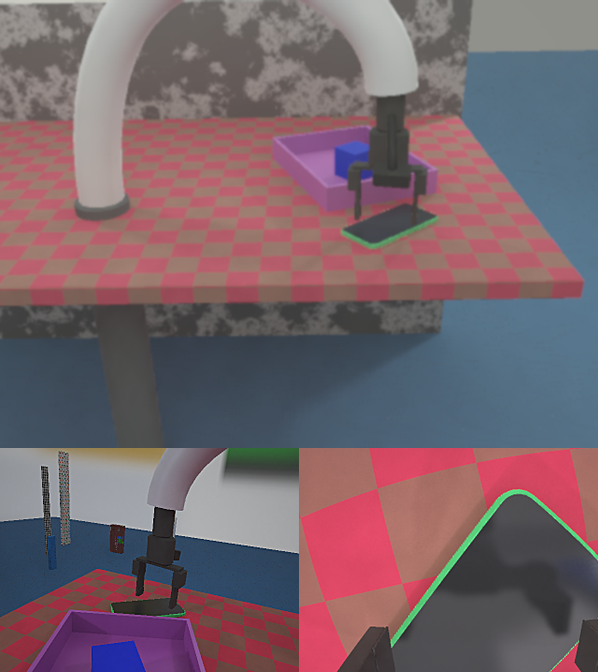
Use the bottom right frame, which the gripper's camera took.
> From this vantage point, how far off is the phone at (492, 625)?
The phone at (492, 625) has a depth from the camera of 10.1cm.
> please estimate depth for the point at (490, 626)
The depth of the point at (490, 626) is 10.1cm.
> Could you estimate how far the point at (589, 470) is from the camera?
The distance from the camera to the point at (589, 470) is 9.3cm.
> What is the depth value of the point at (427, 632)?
The distance between the lens and the point at (427, 632) is 10.3cm.
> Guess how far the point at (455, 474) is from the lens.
From the look of it, the point at (455, 474) is 9.8cm from the camera.
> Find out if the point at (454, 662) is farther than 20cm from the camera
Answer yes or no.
no
